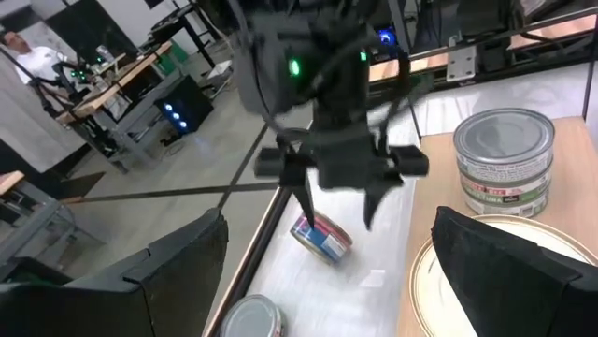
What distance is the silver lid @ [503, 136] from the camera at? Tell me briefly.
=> That's 0.300m.
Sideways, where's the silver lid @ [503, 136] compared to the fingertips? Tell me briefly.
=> Maybe 0.191m to the right.
